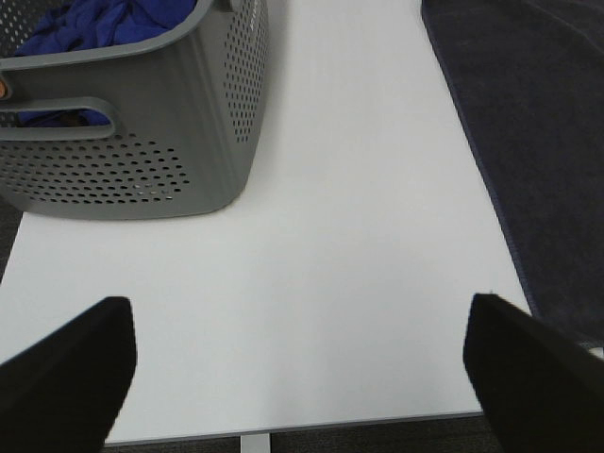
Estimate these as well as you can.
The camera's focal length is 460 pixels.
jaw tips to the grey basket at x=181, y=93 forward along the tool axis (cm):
21.1
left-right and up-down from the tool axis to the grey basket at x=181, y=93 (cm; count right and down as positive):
-7.4, -3.3
